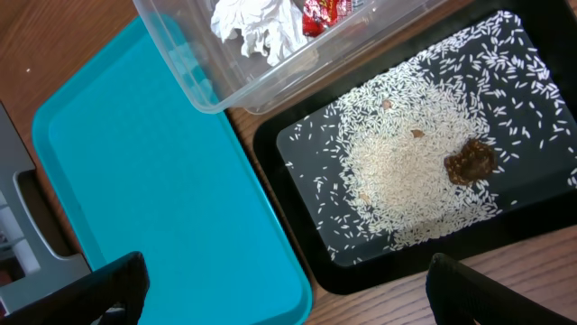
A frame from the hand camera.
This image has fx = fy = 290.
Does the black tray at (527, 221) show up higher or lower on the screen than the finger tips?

higher

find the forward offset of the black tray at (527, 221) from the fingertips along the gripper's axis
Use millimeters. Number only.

141

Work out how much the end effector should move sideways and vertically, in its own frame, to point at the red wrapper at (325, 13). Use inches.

1.4 to the right, then 3.3 up

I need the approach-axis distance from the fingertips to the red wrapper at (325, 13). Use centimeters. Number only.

23.1

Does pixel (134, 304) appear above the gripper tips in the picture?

no

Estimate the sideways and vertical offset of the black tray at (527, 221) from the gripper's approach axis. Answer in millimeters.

214 to the right, then 84 down

